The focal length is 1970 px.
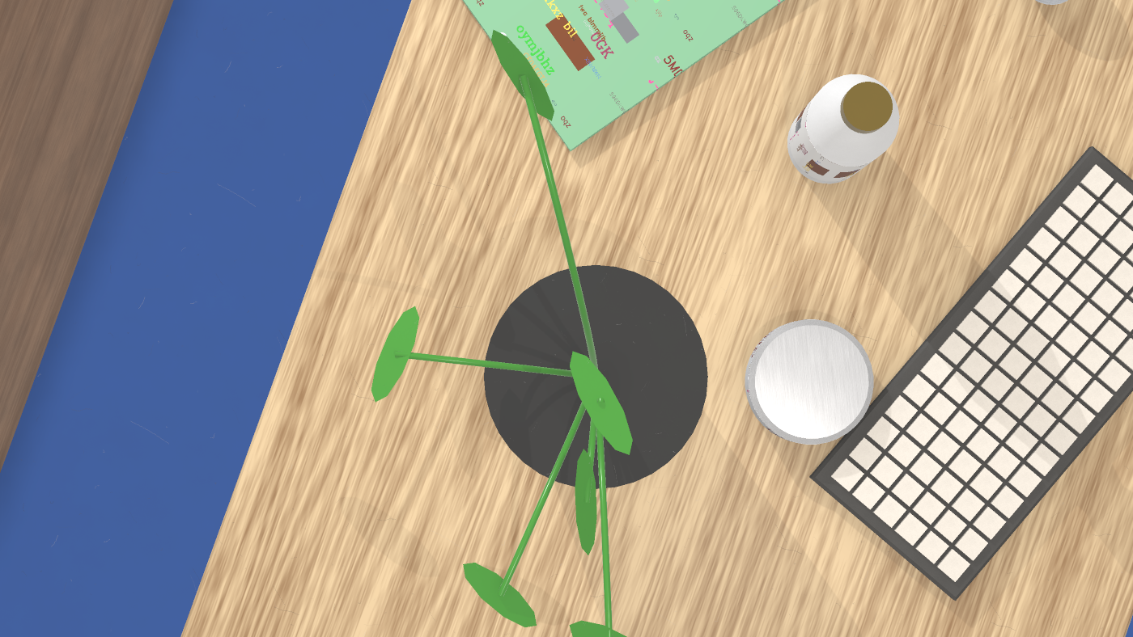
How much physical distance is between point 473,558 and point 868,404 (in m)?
0.29

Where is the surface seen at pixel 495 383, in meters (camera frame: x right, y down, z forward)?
(-0.045, 0.041, 1.237)

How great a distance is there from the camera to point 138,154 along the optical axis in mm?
2062

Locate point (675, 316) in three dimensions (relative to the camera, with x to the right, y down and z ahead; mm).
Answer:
(69, -1, 1239)

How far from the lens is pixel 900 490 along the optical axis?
1.34 meters

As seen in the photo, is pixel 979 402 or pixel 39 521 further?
pixel 39 521

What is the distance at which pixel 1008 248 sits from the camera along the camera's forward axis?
1354mm

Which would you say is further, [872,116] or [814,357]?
[814,357]

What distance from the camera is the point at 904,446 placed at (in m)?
1.35

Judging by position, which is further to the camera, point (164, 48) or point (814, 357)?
point (164, 48)

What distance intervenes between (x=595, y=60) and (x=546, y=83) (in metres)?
0.04

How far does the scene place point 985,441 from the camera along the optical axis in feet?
4.42

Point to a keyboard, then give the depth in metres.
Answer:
(1001, 386), 1.347 metres

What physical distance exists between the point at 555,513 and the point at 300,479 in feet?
0.58

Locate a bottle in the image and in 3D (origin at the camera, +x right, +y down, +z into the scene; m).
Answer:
(843, 128), at (0.171, -0.117, 1.213)

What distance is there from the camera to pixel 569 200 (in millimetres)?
1369

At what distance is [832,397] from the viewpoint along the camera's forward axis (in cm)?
132.9

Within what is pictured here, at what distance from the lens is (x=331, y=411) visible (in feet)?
4.47

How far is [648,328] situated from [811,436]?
162mm
